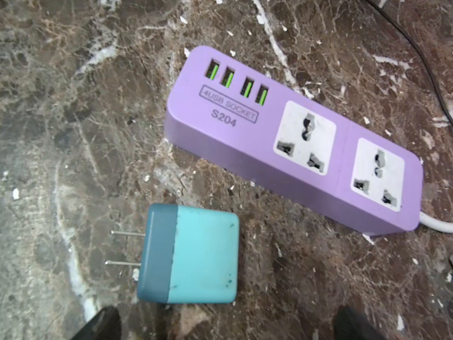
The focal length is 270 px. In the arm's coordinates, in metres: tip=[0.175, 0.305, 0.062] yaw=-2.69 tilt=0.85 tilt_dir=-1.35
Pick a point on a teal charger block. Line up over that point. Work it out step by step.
Teal charger block: at (190, 257)
Going straight down, the gripper lands at: (209, 308)
Offset right in the image ≈ -0.011 m
Offset up in the image ≈ 0.021 m
Image right, in the arm's axes = (cos(yaw), sin(yaw)) = (cos(-2.69), sin(-2.69)) = (-0.900, -0.436)
Image up, in the arm's axes = (-sin(yaw), cos(yaw)) = (0.436, -0.900)
Move = offset right × image right + offset up × image up = -0.011 × (-0.900, -0.436) + 0.021 × (0.436, -0.900) = (0.019, -0.014) m
Goal = tip + move = (0.175, 0.305) + (0.019, -0.014) = (0.194, 0.291) m
Distance to move = √(0.019² + (-0.014)²) = 0.024 m
Lined up to begin with (within 0.02 m)? 0.024 ≥ 0.02, so no
